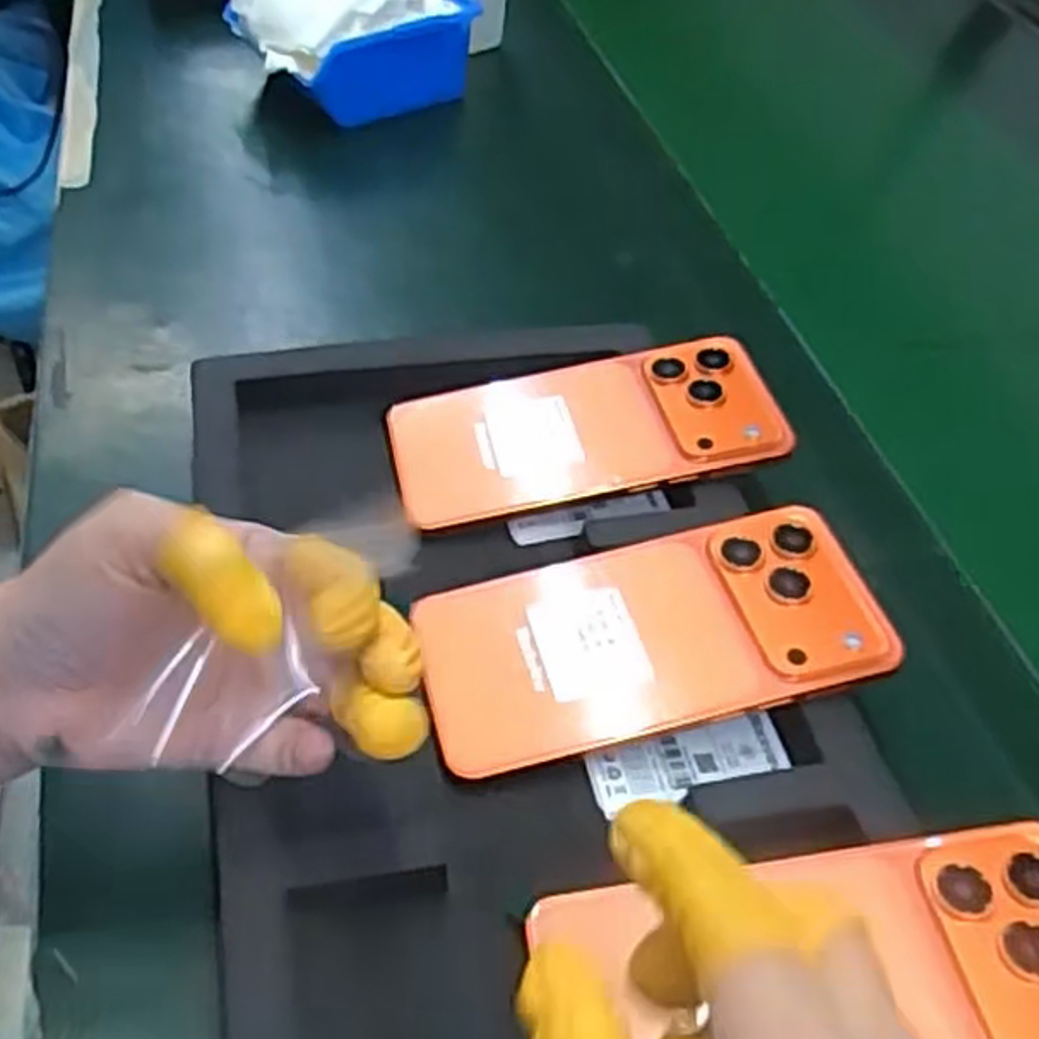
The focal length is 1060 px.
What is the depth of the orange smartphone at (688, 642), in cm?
38.8
